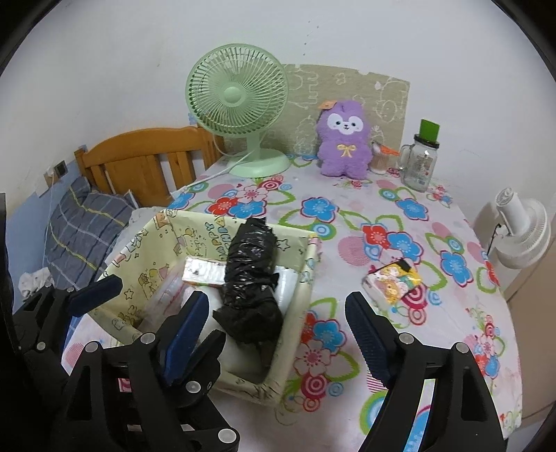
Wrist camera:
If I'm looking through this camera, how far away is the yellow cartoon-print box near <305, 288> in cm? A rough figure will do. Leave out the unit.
16
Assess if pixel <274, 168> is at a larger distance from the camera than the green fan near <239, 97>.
yes
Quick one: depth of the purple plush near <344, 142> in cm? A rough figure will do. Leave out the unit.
46
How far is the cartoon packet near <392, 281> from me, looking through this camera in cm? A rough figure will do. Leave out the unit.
24
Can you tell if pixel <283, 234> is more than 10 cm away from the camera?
yes
